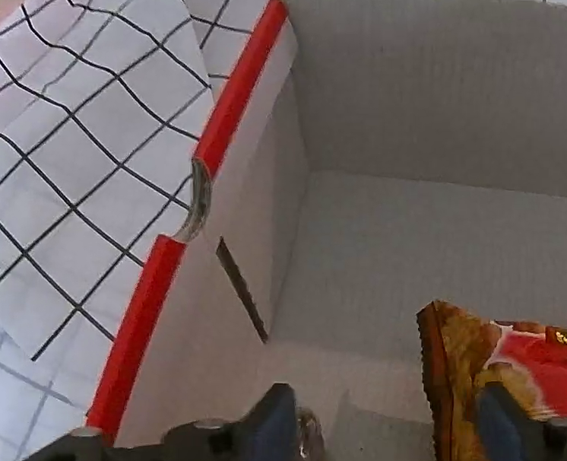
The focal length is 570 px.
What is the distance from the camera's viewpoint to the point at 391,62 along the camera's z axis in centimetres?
23.2

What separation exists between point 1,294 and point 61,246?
1.66 inches

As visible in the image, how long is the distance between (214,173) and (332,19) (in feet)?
0.308

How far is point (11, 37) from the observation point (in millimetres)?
385

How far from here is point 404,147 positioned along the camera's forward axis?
0.266 meters

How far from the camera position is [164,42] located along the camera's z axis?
0.358 meters

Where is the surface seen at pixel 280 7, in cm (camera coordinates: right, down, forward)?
(-0.4, -8.9, 21.8)

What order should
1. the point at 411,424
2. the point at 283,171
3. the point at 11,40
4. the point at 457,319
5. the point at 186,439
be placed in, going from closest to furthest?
the point at 186,439
the point at 457,319
the point at 411,424
the point at 283,171
the point at 11,40

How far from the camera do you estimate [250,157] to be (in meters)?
0.197

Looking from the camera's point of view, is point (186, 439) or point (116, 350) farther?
point (116, 350)

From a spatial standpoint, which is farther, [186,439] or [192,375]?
[192,375]

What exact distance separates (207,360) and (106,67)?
0.781 feet

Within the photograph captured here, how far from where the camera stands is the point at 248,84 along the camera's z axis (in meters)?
0.195

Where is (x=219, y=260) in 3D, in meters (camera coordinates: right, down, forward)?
(-0.021, 0.010, 0.188)

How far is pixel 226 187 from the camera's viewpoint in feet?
0.599

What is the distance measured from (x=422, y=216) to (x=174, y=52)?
0.198 metres

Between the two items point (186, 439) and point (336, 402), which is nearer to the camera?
point (186, 439)

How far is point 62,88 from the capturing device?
1.129 ft

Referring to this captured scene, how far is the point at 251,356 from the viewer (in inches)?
9.10

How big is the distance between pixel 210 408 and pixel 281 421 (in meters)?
0.077

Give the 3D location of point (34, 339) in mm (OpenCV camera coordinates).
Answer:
(-129, 53, 268)

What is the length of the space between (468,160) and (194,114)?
0.168 metres

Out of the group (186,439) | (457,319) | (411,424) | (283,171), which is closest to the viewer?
(186,439)
